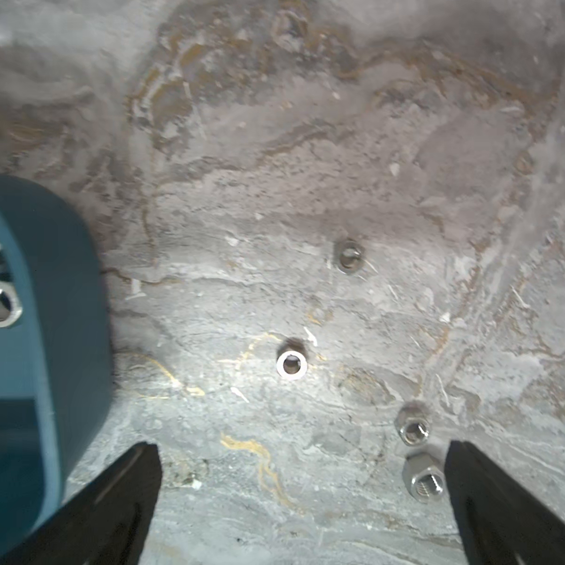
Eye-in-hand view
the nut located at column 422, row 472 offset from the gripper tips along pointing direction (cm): 6.1
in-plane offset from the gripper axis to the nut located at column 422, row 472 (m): right: 0.070, down: 0.096
